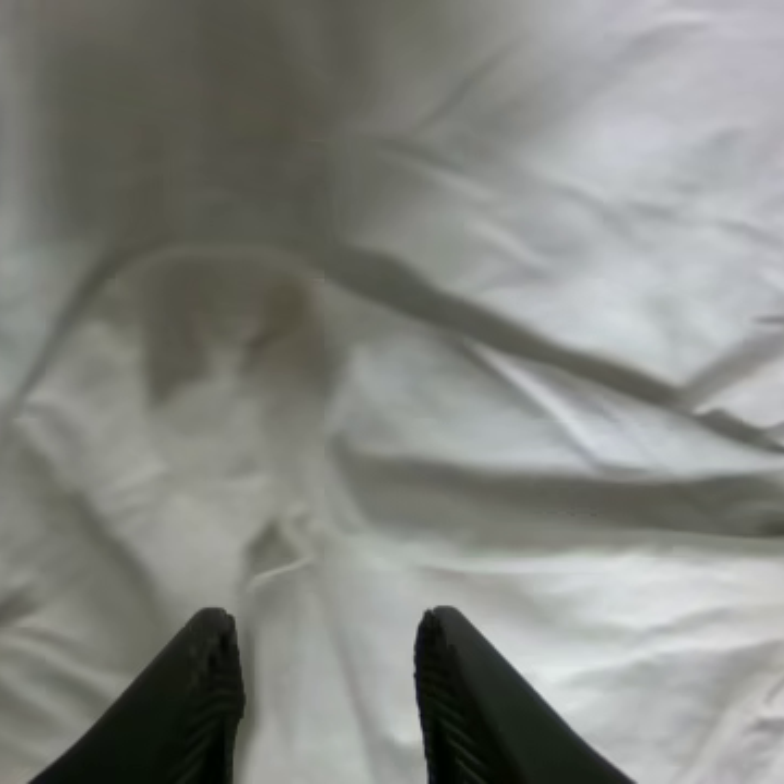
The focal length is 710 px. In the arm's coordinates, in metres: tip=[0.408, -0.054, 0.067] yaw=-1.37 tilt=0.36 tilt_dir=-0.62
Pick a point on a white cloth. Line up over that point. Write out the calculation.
White cloth: at (478, 305)
Going straight down, the gripper lands at: (244, 473)
Offset right in the image ≈ 0.058 m
Offset up in the image ≈ 0.037 m
Image right, in the arm's axes = (cos(yaw), sin(yaw)) = (cos(-1.37), sin(-1.37)) = (0.199, -0.980)
Image up, in the arm's axes = (-sin(yaw), cos(yaw)) = (0.980, 0.199)
Move = offset right · image right + offset up · image up = 0.058 · (0.199, -0.980) + 0.037 · (0.980, 0.199) = (0.048, -0.049) m
Target = tip + move = (0.408, -0.054) + (0.048, -0.049) = (0.456, -0.103) m
Distance to move = √(0.048² + (-0.049)²) = 0.069 m
Already lined up (within 0.02 m)? 0.069 ≥ 0.02, so no
